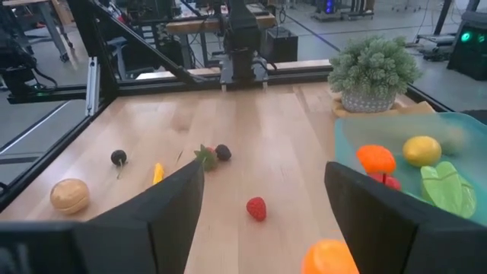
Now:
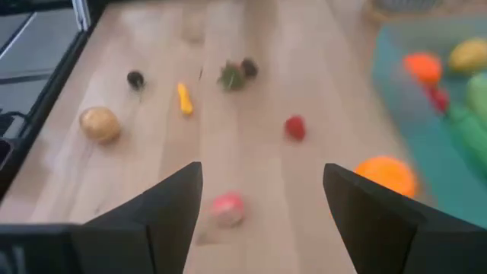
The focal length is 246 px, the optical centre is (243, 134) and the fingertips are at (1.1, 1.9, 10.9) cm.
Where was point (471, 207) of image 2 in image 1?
out of view
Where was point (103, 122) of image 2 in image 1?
[72, 193]
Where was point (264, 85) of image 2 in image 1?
[235, 169]
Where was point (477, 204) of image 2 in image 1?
out of view
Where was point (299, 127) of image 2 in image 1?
[260, 208]
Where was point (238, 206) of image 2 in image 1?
out of view
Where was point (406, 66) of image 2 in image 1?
[361, 155]
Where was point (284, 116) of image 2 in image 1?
[248, 198]
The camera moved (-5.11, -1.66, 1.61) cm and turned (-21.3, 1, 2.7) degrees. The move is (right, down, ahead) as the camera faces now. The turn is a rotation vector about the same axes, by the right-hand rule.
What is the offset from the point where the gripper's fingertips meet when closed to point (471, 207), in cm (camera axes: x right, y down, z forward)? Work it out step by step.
In image 1: out of view, so can't triangulate
Depth by eye ≈ 20.0 cm
Right of the camera ≈ 18.8 cm
Down from the camera ≈ 6.0 cm
From the fingertips = (right, down, depth) - fingertips = (18.8, 6.0, 20.0) - (1.1, 1.9, 10.9) = (17.7, 4.1, 9.1) cm
Would closing now pinch that exact spot? no
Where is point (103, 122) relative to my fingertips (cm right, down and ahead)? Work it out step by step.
In image 1: (72, 193)
Lens distortion: small
With the camera's turn undone = (72, 193) rotated by (21.3, -1, -2.7) degrees = (71, 108)
Shift in x = 71 - 103 = -32 px
Pixels from centre = 71 - 243 = -172 px
Depth = (focal length * move right - pixels from centre * move ahead) / shift = (246 * (-5.11) - (-172) * 1.61) / (-32) = (-1257.06 - (-276.92)) / (-32) = -980.14 / (-32) = 30.6 cm
Right of the camera ≈ -17.5 cm
Down from the camera ≈ -1.6 cm
From the fingertips = (right, down, depth) - fingertips = (-17.5, -1.6, 30.6) - (1.1, 1.9, 10.9) = (-18.6, -3.5, 19.7) cm
Would closing now pinch that exact spot? no
